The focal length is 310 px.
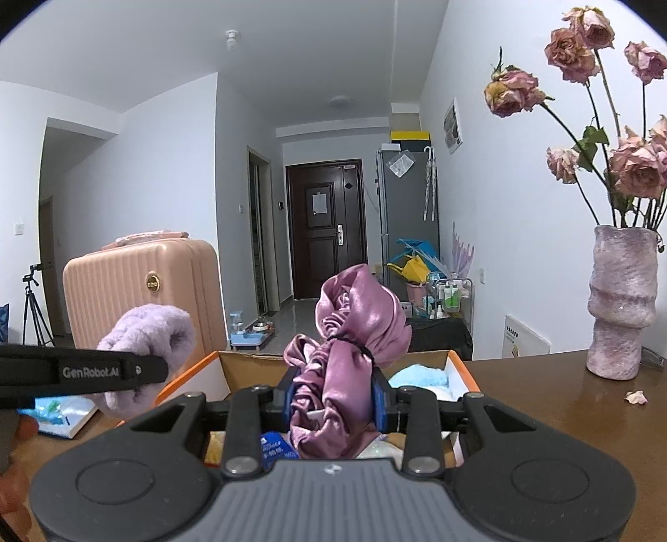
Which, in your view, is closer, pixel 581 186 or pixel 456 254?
pixel 581 186

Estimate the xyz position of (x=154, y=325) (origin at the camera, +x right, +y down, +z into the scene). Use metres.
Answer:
(-0.116, 0.016, 0.177)

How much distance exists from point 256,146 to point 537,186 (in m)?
3.377

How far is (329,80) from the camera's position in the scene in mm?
2743

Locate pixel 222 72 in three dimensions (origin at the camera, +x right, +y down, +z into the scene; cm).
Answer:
(-109.1, -222.9, 226.8)

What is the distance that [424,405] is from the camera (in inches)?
3.37

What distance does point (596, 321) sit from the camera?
0.379 m

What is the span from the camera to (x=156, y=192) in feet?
8.376

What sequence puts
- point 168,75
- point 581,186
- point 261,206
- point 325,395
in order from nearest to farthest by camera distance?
point 325,395
point 581,186
point 168,75
point 261,206

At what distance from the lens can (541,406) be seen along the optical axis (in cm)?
32.8

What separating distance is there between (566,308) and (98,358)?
110.3cm

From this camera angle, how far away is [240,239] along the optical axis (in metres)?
3.107

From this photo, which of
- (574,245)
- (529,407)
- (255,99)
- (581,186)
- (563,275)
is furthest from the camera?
(255,99)

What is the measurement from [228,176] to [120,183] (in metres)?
1.274

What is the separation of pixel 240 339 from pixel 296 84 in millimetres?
2765

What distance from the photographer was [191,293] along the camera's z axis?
43.3cm

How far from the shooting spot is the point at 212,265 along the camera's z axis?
50.3 cm

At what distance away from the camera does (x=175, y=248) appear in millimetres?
404

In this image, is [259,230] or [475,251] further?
[259,230]

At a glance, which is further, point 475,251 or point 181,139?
point 181,139

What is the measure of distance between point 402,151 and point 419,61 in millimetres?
940

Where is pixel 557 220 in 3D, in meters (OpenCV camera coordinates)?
(0.744, -0.269, 0.817)

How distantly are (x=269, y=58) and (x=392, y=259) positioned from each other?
227.4 centimetres
